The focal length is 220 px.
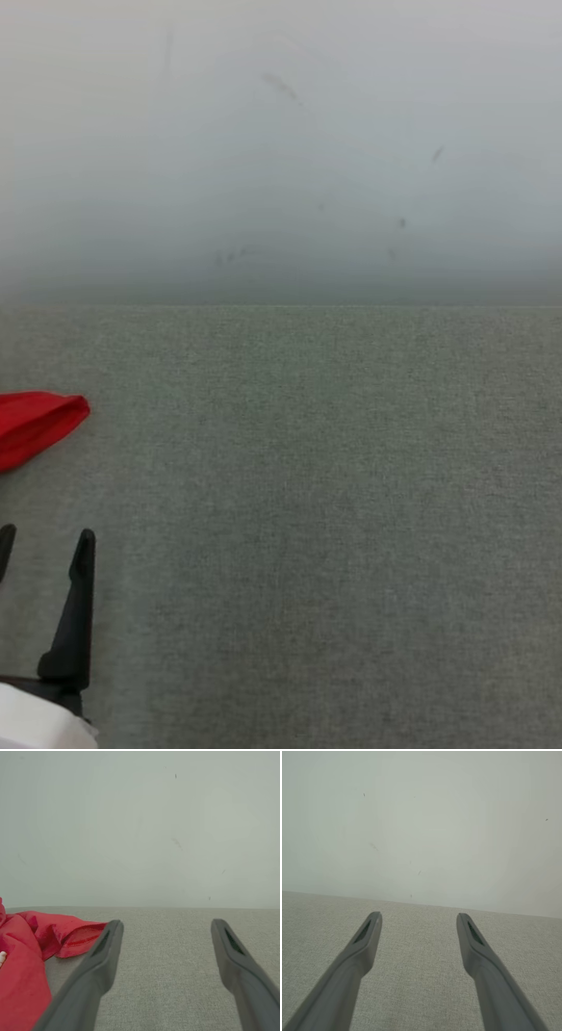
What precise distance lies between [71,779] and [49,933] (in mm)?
439

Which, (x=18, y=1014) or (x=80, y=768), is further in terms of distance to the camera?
(x=80, y=768)

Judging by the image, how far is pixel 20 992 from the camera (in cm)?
19.0

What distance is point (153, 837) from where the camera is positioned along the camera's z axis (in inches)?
24.50

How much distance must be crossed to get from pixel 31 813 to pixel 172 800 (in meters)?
0.356

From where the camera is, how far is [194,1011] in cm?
20.5

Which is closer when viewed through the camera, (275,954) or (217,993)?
(217,993)

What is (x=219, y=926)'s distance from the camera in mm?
96

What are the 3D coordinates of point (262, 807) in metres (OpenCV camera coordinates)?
(0.344, -0.235, 0.605)

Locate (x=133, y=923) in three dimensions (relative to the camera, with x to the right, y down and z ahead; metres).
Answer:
(-0.010, 0.054, 0.359)

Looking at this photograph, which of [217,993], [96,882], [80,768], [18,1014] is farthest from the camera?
[96,882]

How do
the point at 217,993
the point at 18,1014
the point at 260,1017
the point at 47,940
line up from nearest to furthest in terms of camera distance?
1. the point at 260,1017
2. the point at 18,1014
3. the point at 217,993
4. the point at 47,940

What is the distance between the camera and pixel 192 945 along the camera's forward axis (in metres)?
0.302

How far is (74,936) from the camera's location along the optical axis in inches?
10.33

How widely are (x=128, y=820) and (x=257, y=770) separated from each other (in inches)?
14.35

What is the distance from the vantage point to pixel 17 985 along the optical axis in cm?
19.4

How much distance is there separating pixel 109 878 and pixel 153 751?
1.113 ft

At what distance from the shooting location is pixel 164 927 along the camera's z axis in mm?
352

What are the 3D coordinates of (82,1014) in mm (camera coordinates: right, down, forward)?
(-17, 36, 63)

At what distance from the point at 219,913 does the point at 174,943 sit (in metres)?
0.152

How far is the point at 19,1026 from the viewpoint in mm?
179

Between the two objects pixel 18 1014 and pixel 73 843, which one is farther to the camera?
pixel 73 843

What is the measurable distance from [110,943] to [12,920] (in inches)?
9.14
